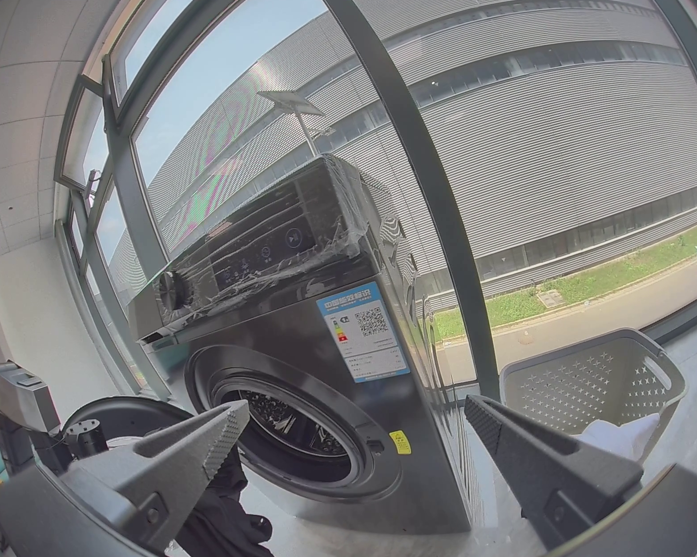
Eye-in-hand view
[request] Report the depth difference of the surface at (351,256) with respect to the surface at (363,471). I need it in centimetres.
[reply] -12.6
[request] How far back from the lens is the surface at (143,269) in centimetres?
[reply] 107.4
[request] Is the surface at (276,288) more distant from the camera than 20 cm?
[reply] yes
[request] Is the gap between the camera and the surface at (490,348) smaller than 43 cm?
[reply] no
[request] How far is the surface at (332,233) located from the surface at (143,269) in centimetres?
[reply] 146.3
